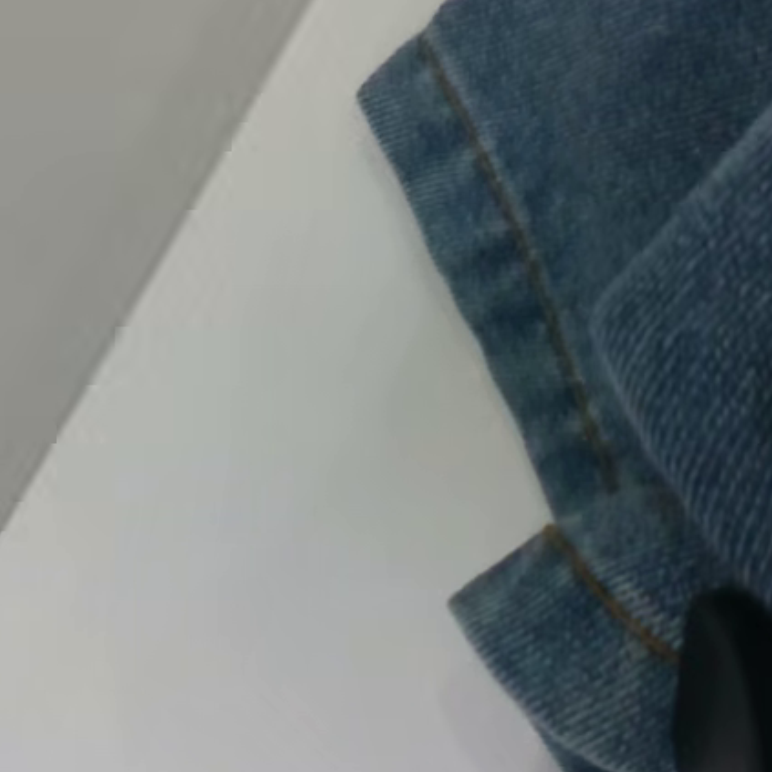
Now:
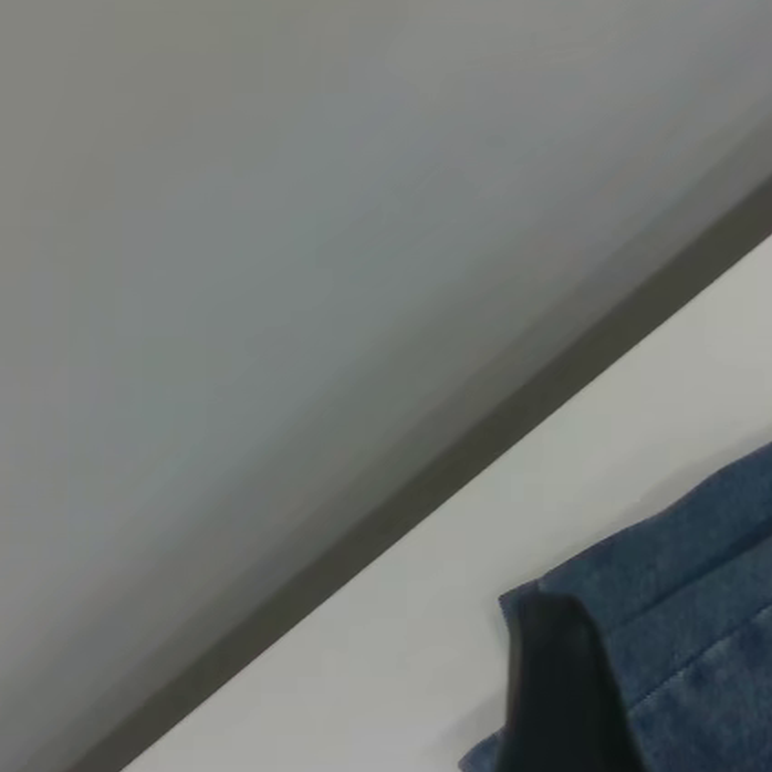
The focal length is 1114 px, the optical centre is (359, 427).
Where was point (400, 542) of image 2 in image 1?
[250, 127]
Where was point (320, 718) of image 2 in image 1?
[197, 485]
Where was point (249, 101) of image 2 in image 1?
out of view
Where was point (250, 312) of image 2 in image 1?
out of view
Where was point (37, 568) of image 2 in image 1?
out of view
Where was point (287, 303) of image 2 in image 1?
out of view
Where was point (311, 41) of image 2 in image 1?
out of view
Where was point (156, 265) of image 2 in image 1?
out of view
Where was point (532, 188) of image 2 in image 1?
out of view
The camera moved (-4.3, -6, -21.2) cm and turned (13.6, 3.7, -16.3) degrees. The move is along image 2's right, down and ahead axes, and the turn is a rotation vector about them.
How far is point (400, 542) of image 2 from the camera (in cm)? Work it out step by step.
Match in image 1: (250, 127)
Lens distortion: small
Without the rotation = (250, 127) rotated by (-13.6, -3.7, 16.3) degrees = (232, 366)
Parallax in y = 366 - 542 = -176 px
Pixels from centre = 366 - 427 = -61 px
Depth = (focal length * move down - pixels from centre * move ahead) / parallax = (1114 * (-6) - (-61) * (-21.2)) / (-176) = (-6684 - 1293.2) / (-176) = -7977.2 / (-176) = 45.3 cm
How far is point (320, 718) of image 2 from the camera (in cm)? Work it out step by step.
Match in image 1: (197, 485)
Lens distortion: small
Without the rotation = (197, 485) rotated by (-13.6, -3.7, 16.3) degrees = (67, 696)
Parallax in x = 67 - 320 = -253 px
Pixels from centre = 67 - 359 = -292 px
Depth = (focal length * move right - pixels from centre * move ahead) / parallax = (1114 * (-4.3) - (-292) * (-21.2)) / (-253) = (-4790.2 - 6190.4) / (-253) = -10980.6 / (-253) = 43.4 cm
